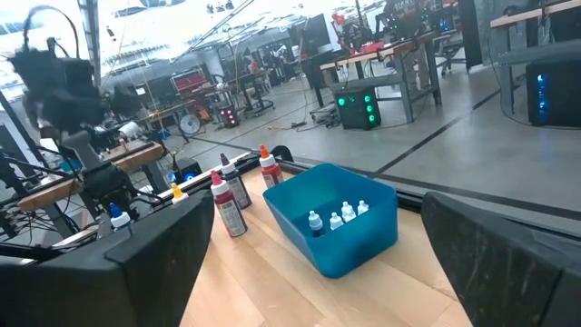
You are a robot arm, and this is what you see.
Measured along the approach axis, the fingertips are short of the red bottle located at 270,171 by 39.8 cm.
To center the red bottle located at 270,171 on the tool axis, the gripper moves 4.7 cm left and 14.2 cm down.
